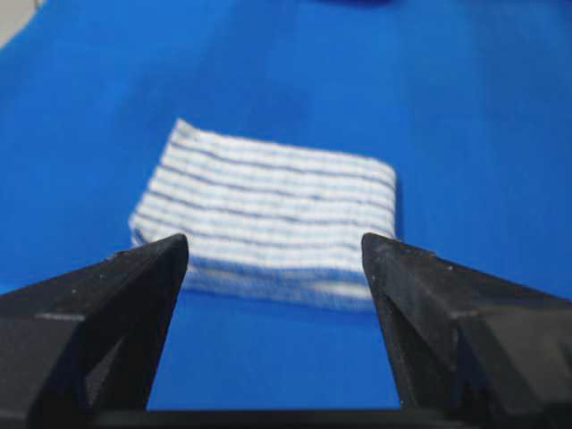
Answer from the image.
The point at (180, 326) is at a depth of thirty-six centimetres.
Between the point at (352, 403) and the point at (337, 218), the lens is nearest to the point at (352, 403).
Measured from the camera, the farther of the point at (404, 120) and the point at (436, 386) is the point at (404, 120).
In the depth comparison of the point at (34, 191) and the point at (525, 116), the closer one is the point at (34, 191).
